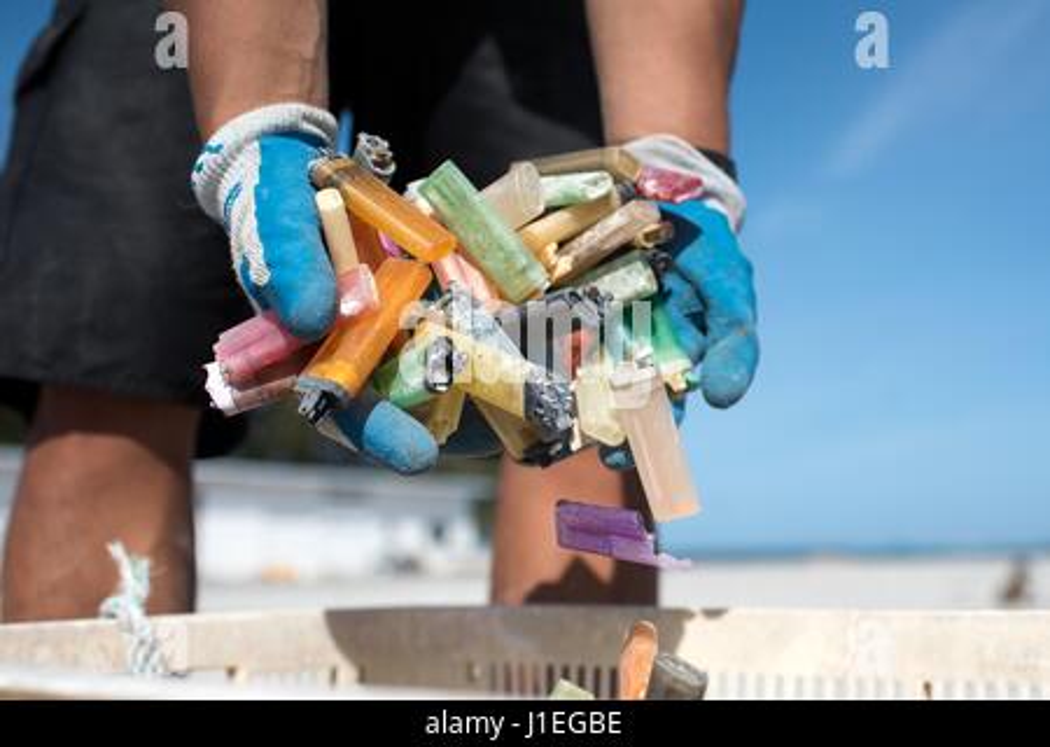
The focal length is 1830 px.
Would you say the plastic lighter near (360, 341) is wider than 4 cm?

Nope.

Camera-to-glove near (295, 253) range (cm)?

Approximately 75.4 cm.

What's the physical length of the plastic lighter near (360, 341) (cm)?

Approximately 7.9 cm.

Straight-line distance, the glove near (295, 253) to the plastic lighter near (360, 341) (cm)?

Approximately 4.6 cm.

